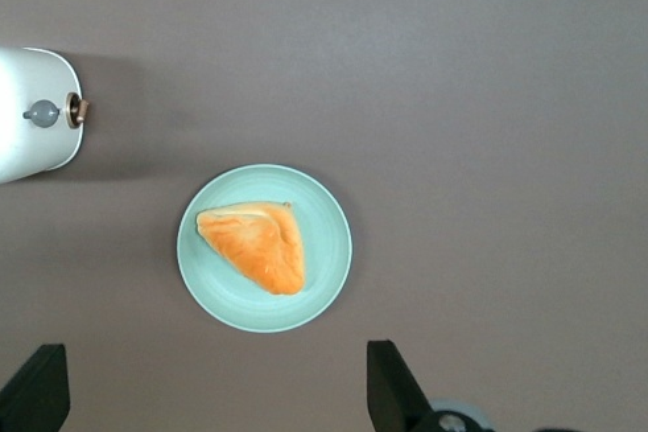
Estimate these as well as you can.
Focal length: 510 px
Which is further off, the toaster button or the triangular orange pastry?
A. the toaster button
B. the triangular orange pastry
B
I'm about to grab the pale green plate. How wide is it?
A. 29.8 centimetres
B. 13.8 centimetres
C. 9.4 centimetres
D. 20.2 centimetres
D
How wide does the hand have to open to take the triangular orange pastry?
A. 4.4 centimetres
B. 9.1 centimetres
B
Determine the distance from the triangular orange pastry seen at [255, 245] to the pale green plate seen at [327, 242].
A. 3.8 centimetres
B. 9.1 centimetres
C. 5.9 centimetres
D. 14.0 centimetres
B
